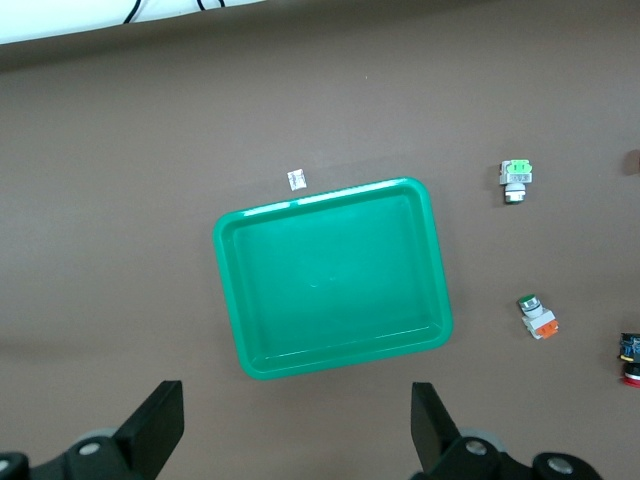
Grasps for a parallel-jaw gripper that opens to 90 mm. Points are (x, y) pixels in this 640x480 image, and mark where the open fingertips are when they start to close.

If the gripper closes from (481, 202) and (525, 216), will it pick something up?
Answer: No

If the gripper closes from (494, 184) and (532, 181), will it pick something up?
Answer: Yes

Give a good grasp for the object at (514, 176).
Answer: [[494, 181], [532, 181]]

